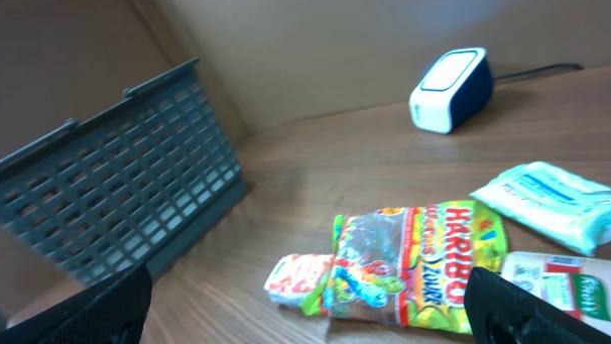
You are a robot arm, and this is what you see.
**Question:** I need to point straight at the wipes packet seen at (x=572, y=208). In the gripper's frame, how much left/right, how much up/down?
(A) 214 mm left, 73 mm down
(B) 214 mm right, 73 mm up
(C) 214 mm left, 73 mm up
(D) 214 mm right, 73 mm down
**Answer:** (D) 214 mm right, 73 mm down

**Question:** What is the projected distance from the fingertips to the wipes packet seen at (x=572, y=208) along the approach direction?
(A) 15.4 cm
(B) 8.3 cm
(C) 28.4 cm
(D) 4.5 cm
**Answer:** (A) 15.4 cm

